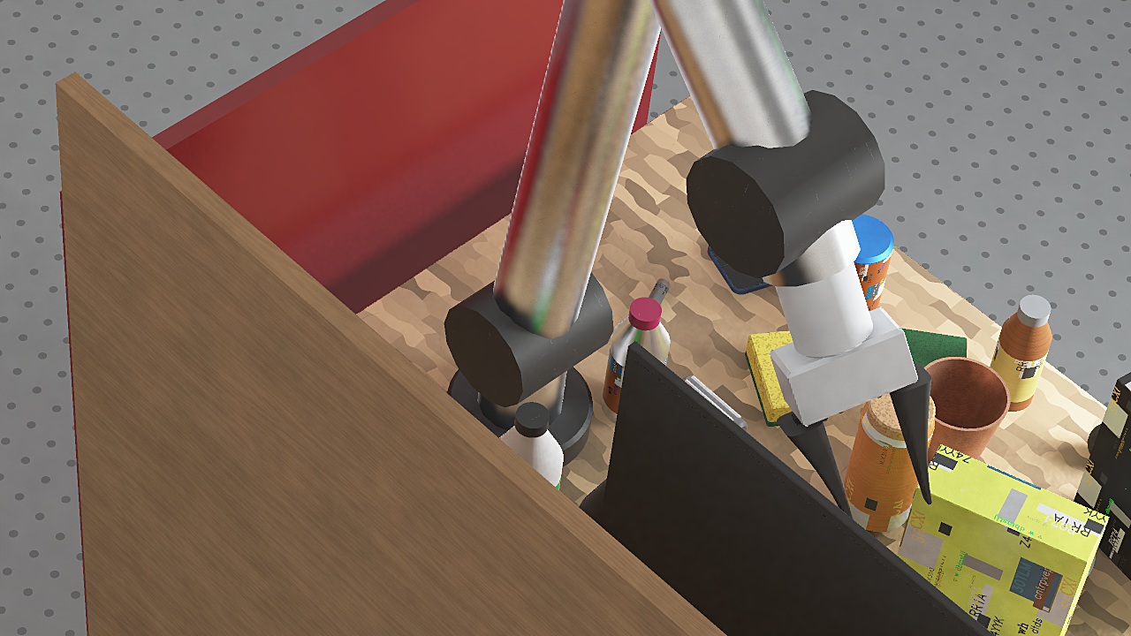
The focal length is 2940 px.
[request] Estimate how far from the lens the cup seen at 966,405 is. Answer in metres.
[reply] 2.85
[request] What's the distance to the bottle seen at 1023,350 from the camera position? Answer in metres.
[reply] 2.82
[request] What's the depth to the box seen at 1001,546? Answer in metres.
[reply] 2.55
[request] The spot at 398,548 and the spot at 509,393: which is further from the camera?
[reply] spot at 509,393
